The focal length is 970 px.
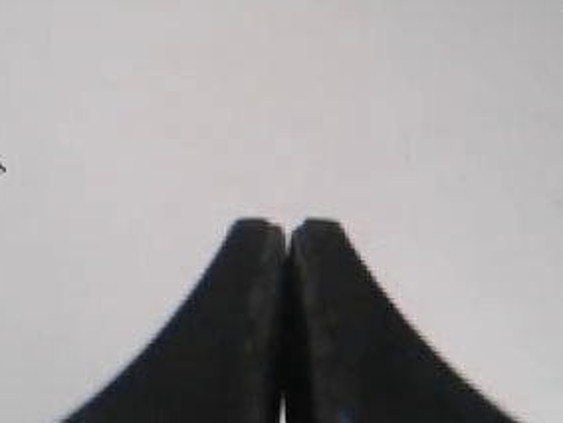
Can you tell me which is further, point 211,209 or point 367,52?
point 367,52

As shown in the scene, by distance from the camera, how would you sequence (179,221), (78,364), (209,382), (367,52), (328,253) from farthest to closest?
(367,52)
(179,221)
(78,364)
(328,253)
(209,382)

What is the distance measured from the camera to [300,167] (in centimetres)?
40.6

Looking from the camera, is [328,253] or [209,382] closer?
[209,382]

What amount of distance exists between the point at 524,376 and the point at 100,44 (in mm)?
264

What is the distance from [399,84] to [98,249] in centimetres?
16.0

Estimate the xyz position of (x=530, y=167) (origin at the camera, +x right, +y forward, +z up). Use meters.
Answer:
(0.101, 0.401, 0.018)

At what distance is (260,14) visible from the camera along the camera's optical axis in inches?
19.52

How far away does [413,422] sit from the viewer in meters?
0.074

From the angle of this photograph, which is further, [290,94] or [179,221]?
[290,94]

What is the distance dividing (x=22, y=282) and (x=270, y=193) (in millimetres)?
101

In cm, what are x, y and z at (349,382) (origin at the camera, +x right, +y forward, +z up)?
(0.5, 8.0, -1.3)

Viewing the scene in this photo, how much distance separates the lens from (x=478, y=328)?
1.122 ft

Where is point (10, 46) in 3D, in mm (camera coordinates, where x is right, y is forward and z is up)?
(-135, 481, 82)

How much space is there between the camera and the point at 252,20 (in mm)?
493

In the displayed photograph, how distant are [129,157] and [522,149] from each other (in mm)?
165

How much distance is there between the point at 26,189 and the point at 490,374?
0.644 feet

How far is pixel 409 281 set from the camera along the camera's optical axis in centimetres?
35.9

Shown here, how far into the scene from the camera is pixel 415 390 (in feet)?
0.259

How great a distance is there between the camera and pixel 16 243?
379 millimetres

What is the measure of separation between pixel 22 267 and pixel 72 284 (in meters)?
0.022

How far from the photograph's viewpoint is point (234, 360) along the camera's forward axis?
8.4cm

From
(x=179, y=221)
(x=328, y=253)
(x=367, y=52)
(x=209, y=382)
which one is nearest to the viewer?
(x=209, y=382)
